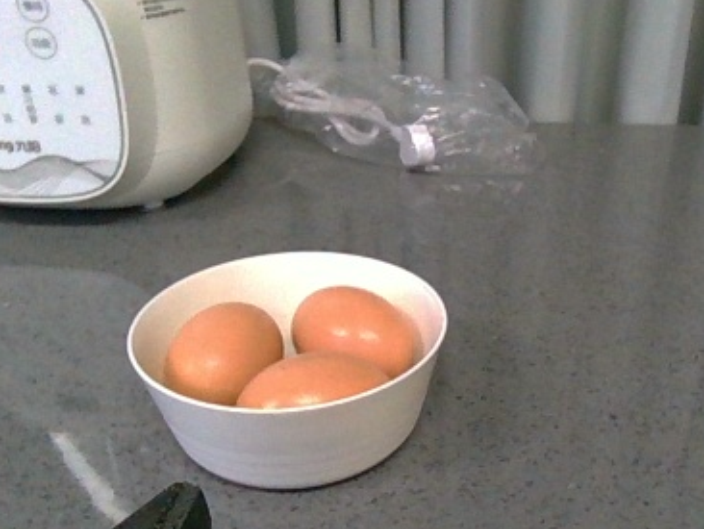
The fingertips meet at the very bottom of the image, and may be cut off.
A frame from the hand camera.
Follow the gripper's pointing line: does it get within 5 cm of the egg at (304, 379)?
no
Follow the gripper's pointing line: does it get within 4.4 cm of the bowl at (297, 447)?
no
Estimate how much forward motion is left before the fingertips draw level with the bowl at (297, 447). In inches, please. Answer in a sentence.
Along the gripper's pointing direction, the bowl at (297, 447) lies ahead of the fingertips by 5 in.
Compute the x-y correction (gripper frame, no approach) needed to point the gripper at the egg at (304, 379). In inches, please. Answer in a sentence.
In the end effector's frame, pointing the fingers straight at the egg at (304, 379) calls for a shift of 2 in left and 3 in down.
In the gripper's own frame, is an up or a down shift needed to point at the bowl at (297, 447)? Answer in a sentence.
In the gripper frame, pointing straight at the bowl at (297, 447) requires the gripper to move down.
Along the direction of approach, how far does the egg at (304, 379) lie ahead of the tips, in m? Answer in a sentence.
Moving straight along its axis, the tool tip reaches the level of the egg at (304, 379) after 0.14 m.
